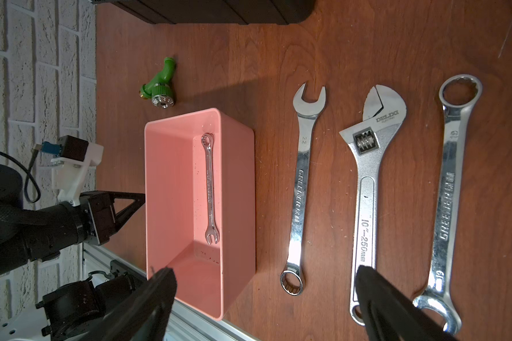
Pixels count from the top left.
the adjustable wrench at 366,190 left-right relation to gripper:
right
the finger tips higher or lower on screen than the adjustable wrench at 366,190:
lower
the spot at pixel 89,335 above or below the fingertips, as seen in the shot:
below
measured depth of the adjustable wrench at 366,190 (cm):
21
